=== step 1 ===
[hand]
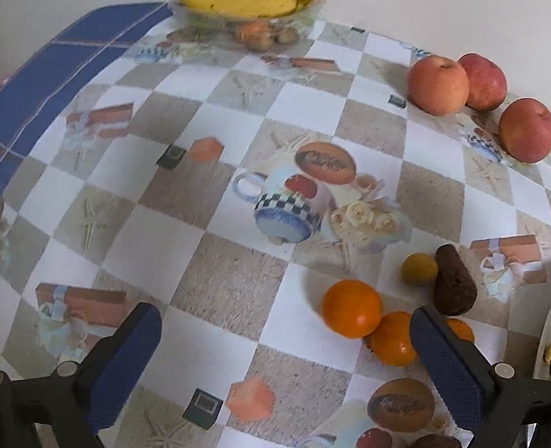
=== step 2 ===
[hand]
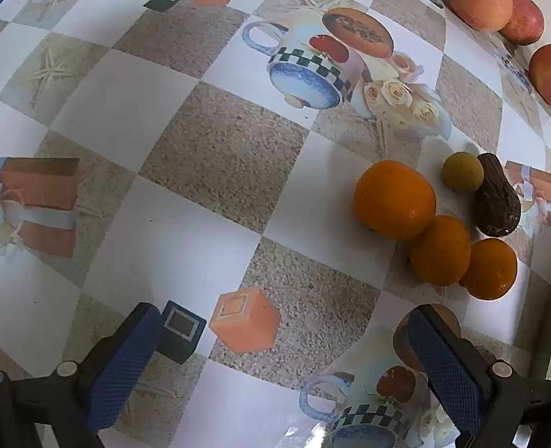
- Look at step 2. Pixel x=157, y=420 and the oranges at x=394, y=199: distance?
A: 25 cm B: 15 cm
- B
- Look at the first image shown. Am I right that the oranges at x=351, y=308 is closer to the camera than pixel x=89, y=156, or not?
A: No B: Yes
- B
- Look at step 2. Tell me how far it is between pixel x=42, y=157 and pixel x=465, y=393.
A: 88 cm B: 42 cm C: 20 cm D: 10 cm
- C
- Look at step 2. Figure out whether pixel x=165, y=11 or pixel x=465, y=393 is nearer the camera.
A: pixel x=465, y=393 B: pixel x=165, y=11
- A
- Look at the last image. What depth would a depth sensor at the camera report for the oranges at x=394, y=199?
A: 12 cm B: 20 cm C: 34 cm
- A
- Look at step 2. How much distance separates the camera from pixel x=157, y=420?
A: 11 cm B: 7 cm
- A
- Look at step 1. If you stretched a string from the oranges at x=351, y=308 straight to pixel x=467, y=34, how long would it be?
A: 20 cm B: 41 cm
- B
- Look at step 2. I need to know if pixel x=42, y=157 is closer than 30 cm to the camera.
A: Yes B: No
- A
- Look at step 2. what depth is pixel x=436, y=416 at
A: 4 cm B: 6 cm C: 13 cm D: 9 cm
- C
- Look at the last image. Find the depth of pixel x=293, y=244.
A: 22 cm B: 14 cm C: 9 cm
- B
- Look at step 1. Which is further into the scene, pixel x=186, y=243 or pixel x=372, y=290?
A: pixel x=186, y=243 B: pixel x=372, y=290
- A
